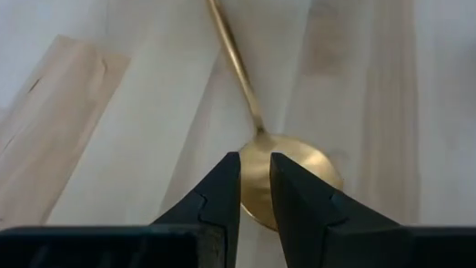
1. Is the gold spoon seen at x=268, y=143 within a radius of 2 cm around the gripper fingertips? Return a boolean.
false
